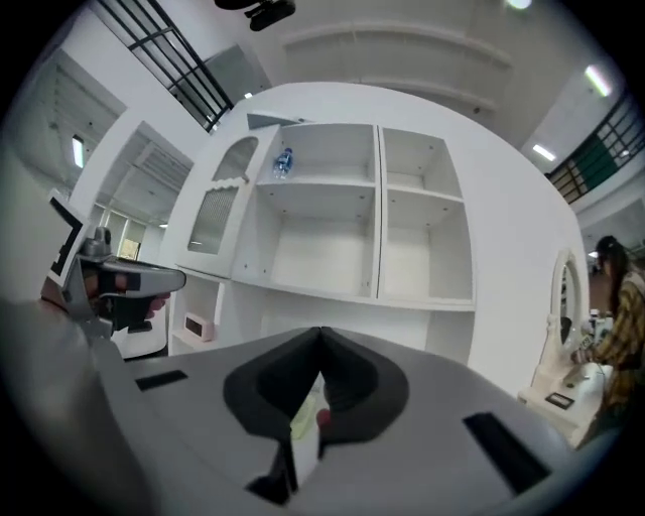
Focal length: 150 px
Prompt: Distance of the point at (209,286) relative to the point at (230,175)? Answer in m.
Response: approx. 0.479 m

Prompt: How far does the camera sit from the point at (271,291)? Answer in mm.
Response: approx. 623 mm

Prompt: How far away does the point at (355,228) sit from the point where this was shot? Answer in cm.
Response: approx. 62.2 cm

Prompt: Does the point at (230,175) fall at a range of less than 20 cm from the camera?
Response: no

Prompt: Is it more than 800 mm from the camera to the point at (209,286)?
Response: no

